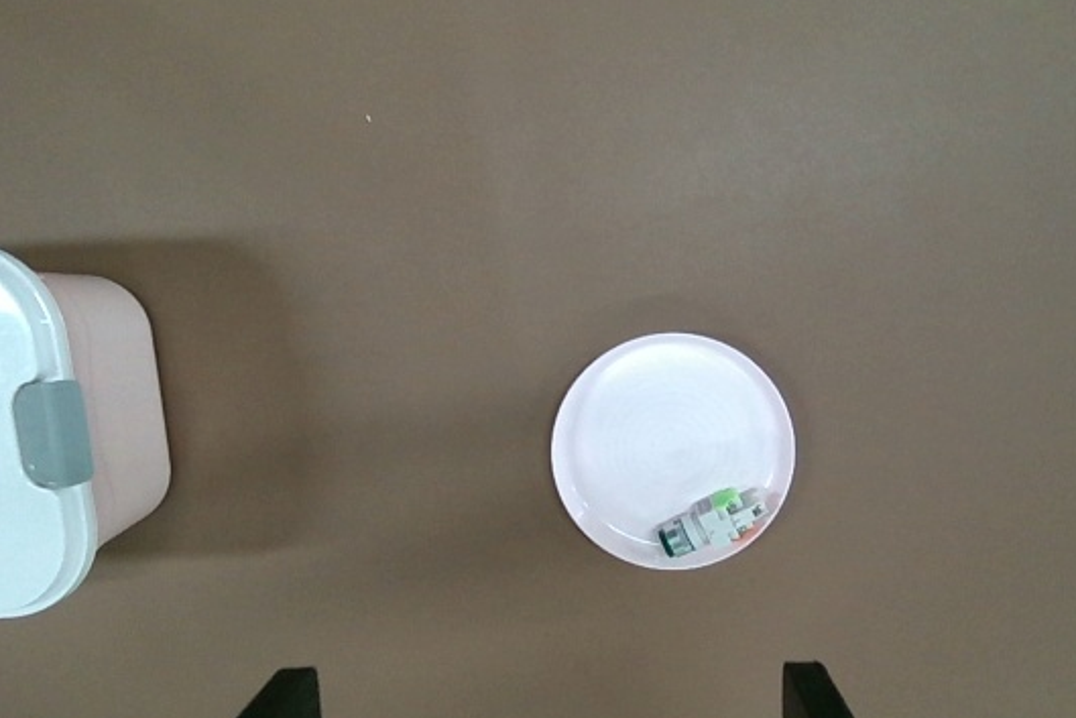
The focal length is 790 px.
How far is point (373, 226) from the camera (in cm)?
59.9
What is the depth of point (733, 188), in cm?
58.1
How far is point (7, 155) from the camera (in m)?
0.603
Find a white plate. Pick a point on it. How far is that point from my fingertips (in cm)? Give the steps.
Where the fingertips would meet: at (552, 680), depth ≈ 16.4 cm
White plate: at (674, 420), depth ≈ 60.6 cm
Forward = object depth − fingertip depth = 60.6 − 16.4 = 44.2 cm
Right of the fingertips ≈ 6.4 cm
Down from the fingertips ≈ -4.0 cm
Straight-line distance = √(forward² + right² + down²) = √(44.2² + 6.4² + (-4.0)²) = 44.8 cm
